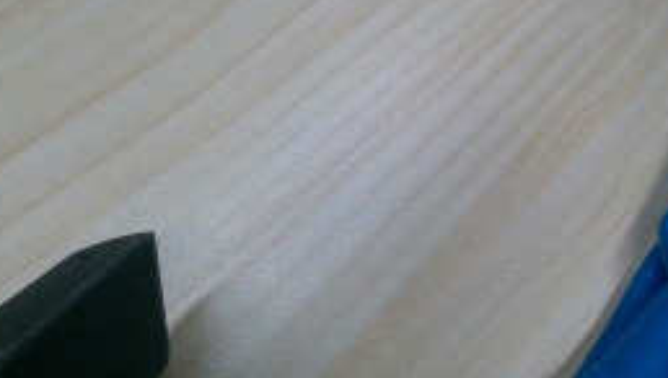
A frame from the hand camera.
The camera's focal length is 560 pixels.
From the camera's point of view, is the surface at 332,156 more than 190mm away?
No
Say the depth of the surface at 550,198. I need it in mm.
109mm
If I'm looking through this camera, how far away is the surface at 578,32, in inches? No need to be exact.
5in
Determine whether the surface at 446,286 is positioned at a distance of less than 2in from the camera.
No
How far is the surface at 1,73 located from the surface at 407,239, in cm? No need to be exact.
10cm
